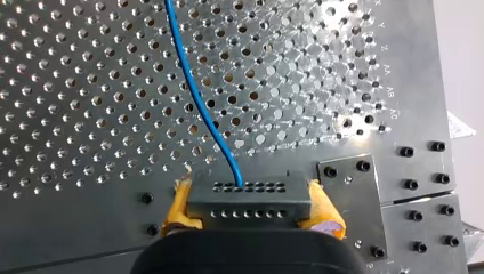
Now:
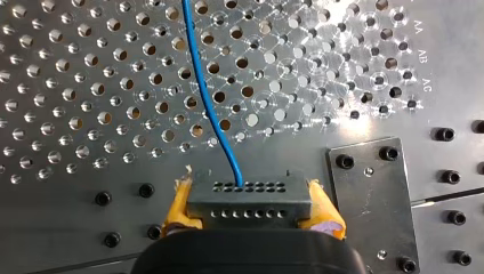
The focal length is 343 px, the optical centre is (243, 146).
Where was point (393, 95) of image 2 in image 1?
[367, 121]
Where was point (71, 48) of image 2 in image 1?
[123, 83]
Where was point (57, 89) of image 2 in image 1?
[112, 114]
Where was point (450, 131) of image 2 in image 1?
[410, 149]
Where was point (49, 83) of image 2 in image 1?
[106, 110]
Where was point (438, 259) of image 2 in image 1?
[402, 248]
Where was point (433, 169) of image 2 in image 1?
[397, 178]
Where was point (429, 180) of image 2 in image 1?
[395, 187]
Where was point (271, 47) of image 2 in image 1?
[275, 84]
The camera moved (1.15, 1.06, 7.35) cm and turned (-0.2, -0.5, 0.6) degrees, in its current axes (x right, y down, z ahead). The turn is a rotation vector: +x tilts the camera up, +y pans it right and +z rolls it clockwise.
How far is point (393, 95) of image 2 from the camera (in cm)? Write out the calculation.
In image 1: (367, 121)
Lens distortion: small
Without the rotation = (367, 121) rotated by (0.2, 0.5, -0.6) degrees = (370, 118)
Disparity in x = 370 - 393 = -23 px
Pixels from centre = 370 - 243 = 127 px
Depth = (focal length * move right - pixels from centre * move ahead) / disparity = (343 * 1.15 - 127 * 7.35) / (-23) = (394.45 - 933.45) / (-23) = -539 / (-23) = 23.4 cm
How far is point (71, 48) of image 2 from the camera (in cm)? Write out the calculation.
In image 1: (123, 83)
Lens distortion: small
Without the rotation = (123, 83) rotated by (0.2, 0.5, -0.6) degrees = (126, 83)
Disparity in x = 126 - 71 = 55 px
Pixels from centre = 126 - 243 = -117 px
Depth = (focal length * move right - pixels from centre * move ahead) / disparity = (343 * 1.15 - (-117) * 7.35) / 55 = (394.45 - (-859.95)) / 55 = 1254.4 / 55 = 22.8 cm
